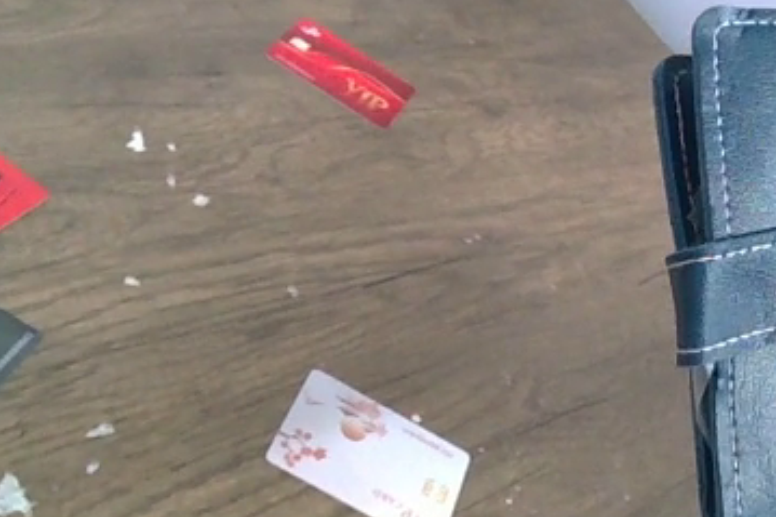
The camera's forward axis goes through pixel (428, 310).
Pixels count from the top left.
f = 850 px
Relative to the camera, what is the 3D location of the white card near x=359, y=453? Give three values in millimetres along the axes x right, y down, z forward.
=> (-30, 64, 379)
